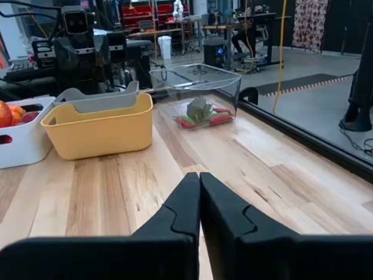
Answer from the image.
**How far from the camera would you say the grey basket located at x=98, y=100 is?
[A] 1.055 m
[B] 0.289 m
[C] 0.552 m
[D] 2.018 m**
C

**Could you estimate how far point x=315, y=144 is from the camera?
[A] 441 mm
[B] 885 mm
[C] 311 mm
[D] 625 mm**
A

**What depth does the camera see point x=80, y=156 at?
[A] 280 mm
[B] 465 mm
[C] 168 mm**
B

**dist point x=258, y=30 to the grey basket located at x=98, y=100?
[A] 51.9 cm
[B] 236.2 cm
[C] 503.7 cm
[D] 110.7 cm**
C

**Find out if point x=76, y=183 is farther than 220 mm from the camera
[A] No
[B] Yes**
B

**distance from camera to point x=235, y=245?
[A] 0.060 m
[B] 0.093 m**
A

